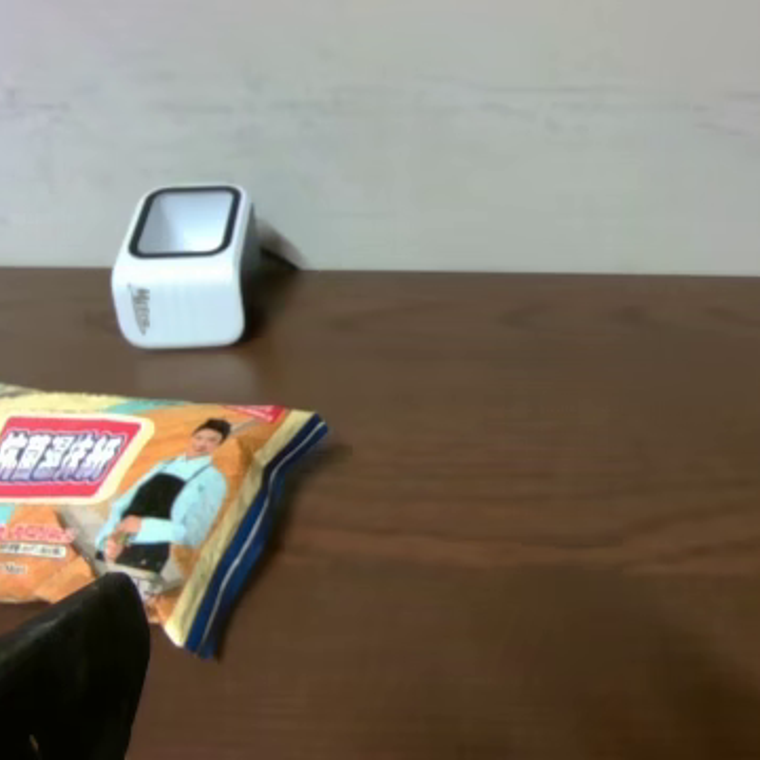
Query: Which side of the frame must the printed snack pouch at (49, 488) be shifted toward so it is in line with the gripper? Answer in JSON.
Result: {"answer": "right"}
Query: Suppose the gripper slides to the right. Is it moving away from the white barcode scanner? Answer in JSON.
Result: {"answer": true}
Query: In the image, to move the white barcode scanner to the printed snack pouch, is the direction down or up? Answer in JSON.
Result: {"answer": "down"}
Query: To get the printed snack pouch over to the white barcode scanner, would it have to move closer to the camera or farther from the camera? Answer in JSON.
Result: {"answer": "farther"}
